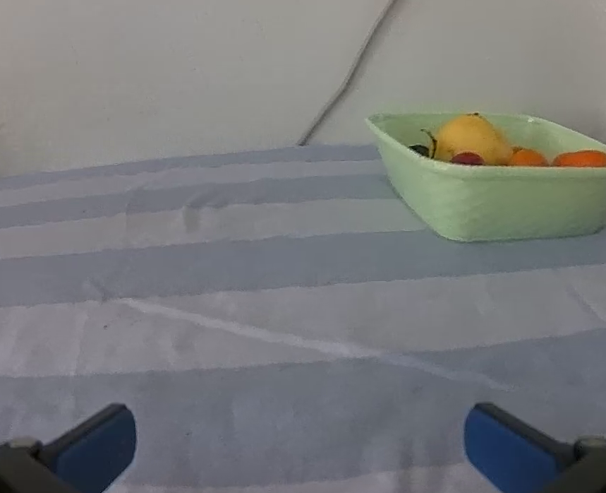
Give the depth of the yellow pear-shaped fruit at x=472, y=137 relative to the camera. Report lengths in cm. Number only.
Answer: 36.0
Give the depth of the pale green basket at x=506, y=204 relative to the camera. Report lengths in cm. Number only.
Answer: 30.0
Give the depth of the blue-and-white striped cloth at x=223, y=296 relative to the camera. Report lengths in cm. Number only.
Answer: 27.2
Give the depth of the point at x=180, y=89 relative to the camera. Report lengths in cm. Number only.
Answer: 52.3
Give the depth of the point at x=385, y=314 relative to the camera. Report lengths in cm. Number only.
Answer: 25.4
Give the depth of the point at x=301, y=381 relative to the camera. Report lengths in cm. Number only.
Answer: 21.4
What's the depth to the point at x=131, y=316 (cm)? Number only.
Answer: 25.6
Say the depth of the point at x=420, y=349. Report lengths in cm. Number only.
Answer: 22.9
